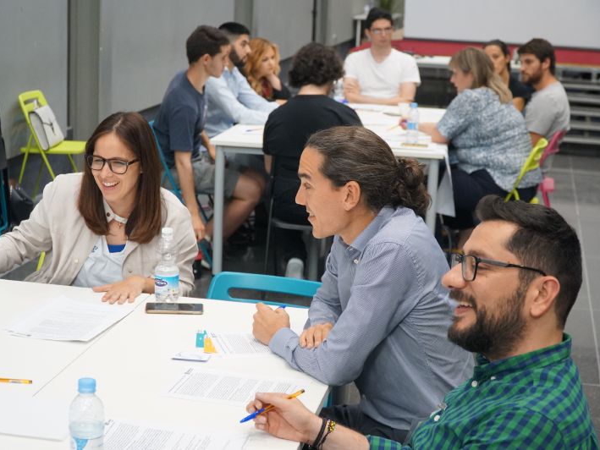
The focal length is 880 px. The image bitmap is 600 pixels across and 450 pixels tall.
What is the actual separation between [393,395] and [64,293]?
1.19 meters

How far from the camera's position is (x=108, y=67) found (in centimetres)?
670

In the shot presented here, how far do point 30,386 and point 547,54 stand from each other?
5601 millimetres

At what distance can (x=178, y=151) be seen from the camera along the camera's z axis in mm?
5481

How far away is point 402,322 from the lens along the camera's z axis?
2.49 m

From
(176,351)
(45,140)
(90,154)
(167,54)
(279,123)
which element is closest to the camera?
(176,351)

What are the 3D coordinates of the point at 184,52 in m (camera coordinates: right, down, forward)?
(-1.14, -1.69, 8.58)

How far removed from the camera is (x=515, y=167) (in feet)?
18.8

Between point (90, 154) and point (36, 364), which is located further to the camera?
point (90, 154)

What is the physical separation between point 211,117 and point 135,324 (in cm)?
397

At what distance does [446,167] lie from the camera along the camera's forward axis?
5481 mm

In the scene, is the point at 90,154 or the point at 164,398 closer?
the point at 164,398

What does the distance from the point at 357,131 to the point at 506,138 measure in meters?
3.23

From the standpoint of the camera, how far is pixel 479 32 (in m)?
12.1

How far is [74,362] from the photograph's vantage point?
2411mm

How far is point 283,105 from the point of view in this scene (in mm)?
5070

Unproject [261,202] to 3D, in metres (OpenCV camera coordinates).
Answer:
(-0.27, -0.16, 6.16)

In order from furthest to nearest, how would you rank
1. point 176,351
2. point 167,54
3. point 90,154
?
point 167,54 → point 90,154 → point 176,351

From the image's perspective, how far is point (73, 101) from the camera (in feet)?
21.9

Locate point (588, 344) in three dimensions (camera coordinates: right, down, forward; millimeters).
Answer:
(1579, 655, 4800)

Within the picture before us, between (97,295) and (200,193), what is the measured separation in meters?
2.92

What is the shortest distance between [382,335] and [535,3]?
10404mm
